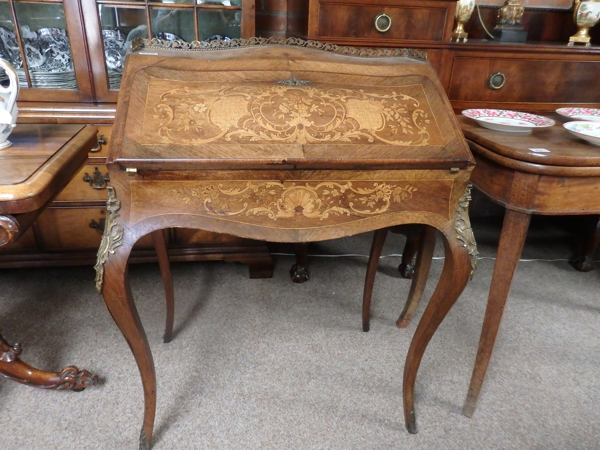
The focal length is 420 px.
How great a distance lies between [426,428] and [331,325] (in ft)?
1.72

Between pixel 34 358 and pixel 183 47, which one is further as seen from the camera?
pixel 34 358

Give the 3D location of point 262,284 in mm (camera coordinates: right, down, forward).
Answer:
(-169, 269, 1913)

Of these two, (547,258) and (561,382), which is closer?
(561,382)

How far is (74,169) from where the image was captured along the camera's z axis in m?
1.17

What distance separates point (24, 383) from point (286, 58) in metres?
1.23

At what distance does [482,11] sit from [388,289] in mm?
1380

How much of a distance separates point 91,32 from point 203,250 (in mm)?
928

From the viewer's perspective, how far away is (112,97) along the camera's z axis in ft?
5.32

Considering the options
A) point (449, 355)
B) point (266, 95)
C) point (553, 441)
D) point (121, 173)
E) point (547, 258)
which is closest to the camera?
point (121, 173)

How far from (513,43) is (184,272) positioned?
1.73 metres

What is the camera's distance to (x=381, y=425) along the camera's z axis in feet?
4.16

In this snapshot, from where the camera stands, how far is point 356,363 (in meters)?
1.49

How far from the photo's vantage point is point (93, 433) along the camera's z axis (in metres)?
1.20

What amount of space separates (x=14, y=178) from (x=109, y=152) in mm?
270

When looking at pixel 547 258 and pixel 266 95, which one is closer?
pixel 266 95

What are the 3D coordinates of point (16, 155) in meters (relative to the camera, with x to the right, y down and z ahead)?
(-0.73, -0.18, 1.09)

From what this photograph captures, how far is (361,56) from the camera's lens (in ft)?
3.95

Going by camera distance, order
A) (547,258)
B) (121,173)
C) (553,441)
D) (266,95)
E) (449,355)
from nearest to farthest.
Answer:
(121,173), (266,95), (553,441), (449,355), (547,258)

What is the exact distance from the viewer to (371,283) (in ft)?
5.18

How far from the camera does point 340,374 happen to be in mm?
1440

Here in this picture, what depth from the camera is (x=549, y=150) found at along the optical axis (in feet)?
3.37

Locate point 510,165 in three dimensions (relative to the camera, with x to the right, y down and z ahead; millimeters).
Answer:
(505, -142, 1018)
